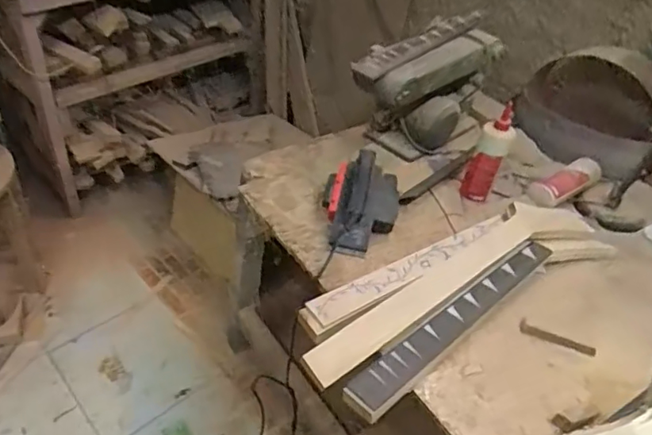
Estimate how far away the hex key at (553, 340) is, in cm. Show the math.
Edge pixels: (519, 324), (595, 355)
Actual span ≈ 14.5 cm
Apparent span = √((595 − 519)² + (355 − 324)²) = 82 px
Focal length ≈ 540 px
Depth = focal length × actual span / apparent span = 540 × 14.5 / 82 = 95.5 cm
